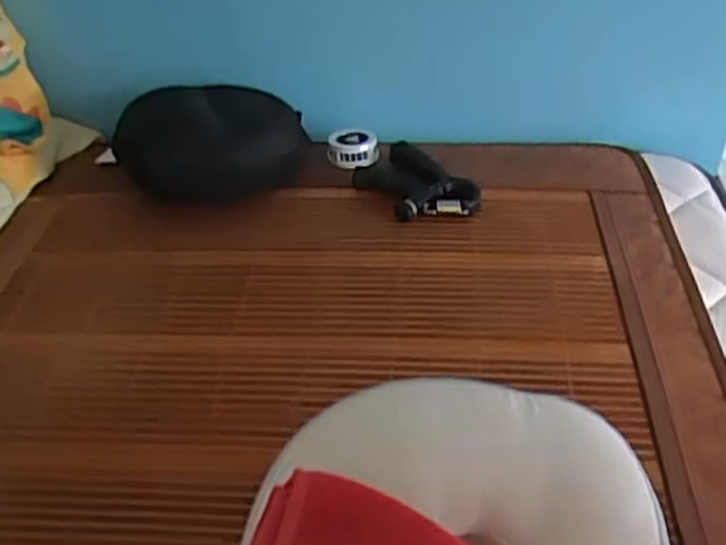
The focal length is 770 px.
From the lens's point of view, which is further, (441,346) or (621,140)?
(621,140)

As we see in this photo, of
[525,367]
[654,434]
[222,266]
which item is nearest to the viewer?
[654,434]

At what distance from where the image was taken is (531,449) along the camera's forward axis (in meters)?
0.475

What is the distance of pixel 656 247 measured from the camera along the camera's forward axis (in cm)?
77.3

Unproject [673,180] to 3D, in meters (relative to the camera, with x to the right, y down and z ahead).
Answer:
(0.367, -0.109, 0.914)

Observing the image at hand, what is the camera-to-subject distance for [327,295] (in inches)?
29.67

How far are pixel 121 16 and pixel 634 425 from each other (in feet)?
2.169

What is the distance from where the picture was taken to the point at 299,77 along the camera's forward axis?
2.868 ft

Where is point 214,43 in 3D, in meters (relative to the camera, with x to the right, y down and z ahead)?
(-0.162, -0.249, 0.841)

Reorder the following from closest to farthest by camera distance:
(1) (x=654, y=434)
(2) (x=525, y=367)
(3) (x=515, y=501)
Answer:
(3) (x=515, y=501) → (1) (x=654, y=434) → (2) (x=525, y=367)

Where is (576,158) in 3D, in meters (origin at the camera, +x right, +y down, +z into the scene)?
(0.258, -0.138, 0.934)

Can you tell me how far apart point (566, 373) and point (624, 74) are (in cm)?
40.5

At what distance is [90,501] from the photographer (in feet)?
1.925

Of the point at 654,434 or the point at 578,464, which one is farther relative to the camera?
the point at 654,434

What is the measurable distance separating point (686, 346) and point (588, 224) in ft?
0.603

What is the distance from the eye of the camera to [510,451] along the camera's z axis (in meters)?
0.473

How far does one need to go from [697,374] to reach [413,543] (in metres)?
0.361

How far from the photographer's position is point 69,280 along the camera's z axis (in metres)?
0.800

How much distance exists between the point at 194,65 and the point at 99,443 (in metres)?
0.465

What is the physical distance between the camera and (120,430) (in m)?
0.642

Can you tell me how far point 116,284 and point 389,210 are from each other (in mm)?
296

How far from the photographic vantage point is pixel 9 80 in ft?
3.072

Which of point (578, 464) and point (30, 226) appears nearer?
point (578, 464)
